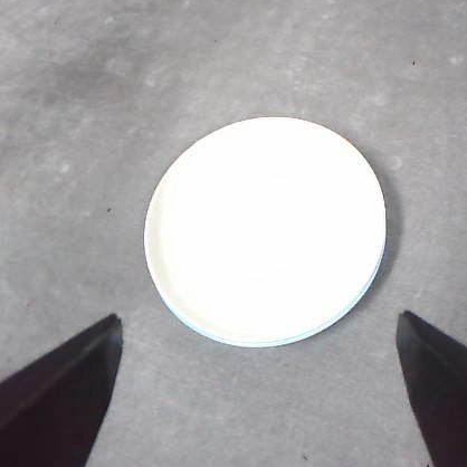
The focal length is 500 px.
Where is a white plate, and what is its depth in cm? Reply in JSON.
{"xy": [264, 228], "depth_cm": 44.5}
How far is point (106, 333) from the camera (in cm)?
11.1
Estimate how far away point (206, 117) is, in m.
0.53
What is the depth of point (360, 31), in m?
0.56
